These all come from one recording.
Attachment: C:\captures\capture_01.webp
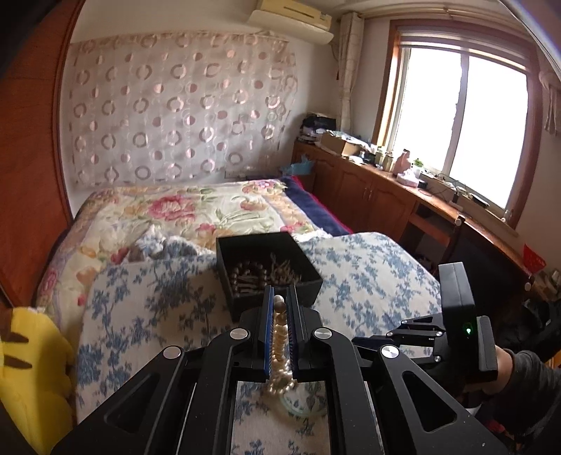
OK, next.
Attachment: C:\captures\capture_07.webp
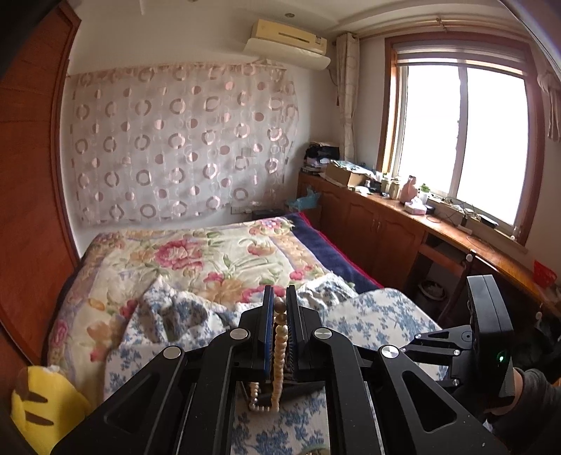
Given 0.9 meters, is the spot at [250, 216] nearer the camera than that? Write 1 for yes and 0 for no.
0
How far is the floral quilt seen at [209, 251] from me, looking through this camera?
1.14 meters
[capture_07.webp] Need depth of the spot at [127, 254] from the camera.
0.97 meters
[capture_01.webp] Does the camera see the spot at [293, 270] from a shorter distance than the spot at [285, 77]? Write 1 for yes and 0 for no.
1
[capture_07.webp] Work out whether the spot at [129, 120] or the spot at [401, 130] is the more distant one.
the spot at [401, 130]
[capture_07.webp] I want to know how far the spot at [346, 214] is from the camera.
1.77 meters
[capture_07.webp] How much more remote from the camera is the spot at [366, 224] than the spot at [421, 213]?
0.31 meters
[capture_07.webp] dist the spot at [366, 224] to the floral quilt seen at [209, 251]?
1.17 meters
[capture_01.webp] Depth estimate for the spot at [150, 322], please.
0.24 meters
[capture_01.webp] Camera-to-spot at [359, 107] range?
1.81 meters
